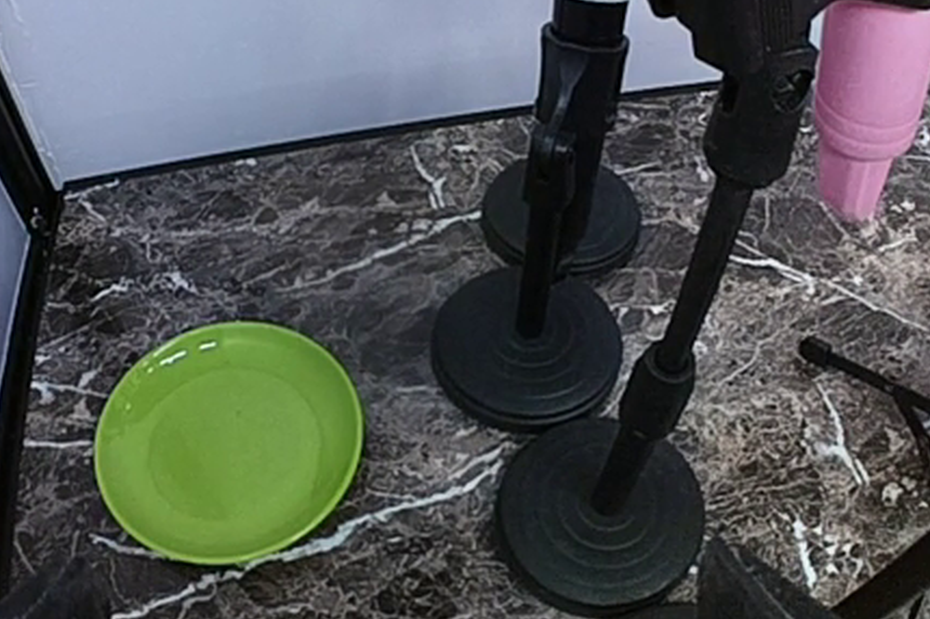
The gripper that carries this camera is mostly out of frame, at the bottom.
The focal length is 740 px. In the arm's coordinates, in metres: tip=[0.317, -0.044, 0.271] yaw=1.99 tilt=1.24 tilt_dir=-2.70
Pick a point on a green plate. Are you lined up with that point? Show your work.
Green plate: at (230, 433)
Going straight down, the gripper lands: below the picture
Error right in the picture: about -0.105 m
Error up in the picture: about 0.174 m
Picture right, in the arm's axes = (cos(yaw), sin(yaw)) = (cos(1.99), sin(1.99)) = (-0.407, 0.913)
Picture up, in the arm's axes = (-sin(yaw), cos(yaw)) = (-0.913, -0.407)
Move = error right * picture right + error up * picture up = -0.105 * (-0.407, 0.913) + 0.174 * (-0.913, -0.407) = (-0.116, -0.167) m
Target = tip + move = (0.317, -0.044) + (-0.116, -0.167) = (0.201, -0.211) m
Distance to move = sqrt((-0.116)^2 + (-0.167)^2) = 0.203 m
Lined up (within 0.02 m)? 0.203 >= 0.02, so no
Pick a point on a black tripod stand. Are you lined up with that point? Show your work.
Black tripod stand: at (526, 347)
Going straight down, the gripper lands: below the picture
Error right in the picture: about 0.063 m
Error up in the picture: about 0.215 m
Picture right, in the arm's axes = (cos(yaw), sin(yaw)) = (cos(1.99), sin(1.99)) = (-0.407, 0.913)
Picture up, in the arm's axes = (-sin(yaw), cos(yaw)) = (-0.913, -0.407)
Move = error right * picture right + error up * picture up = 0.063 * (-0.407, 0.913) + 0.215 * (-0.913, -0.407) = (-0.222, -0.030) m
Target = tip + move = (0.317, -0.044) + (-0.222, -0.030) = (0.095, -0.074) m
Distance to move = sqrt((-0.222)^2 + (-0.030)^2) = 0.224 m
Lined up (within 0.02 m)? 0.224 >= 0.02, so no
